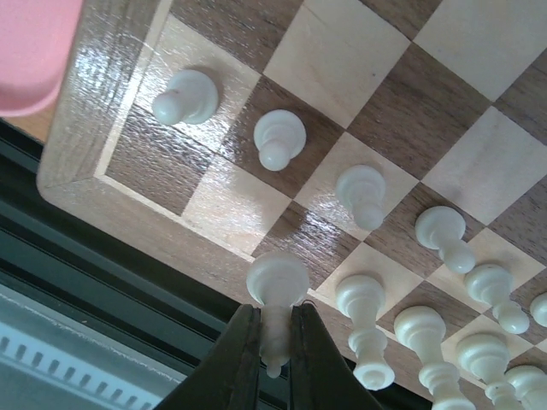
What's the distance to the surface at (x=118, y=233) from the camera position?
132 mm.
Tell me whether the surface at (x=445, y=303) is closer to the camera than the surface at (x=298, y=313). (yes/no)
No.
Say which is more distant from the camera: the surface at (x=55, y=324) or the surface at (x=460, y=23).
The surface at (x=55, y=324).
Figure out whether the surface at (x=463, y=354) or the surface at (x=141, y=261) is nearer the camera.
The surface at (x=463, y=354).
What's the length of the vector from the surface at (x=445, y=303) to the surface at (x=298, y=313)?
81 mm.
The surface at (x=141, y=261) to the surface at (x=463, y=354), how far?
159 mm.
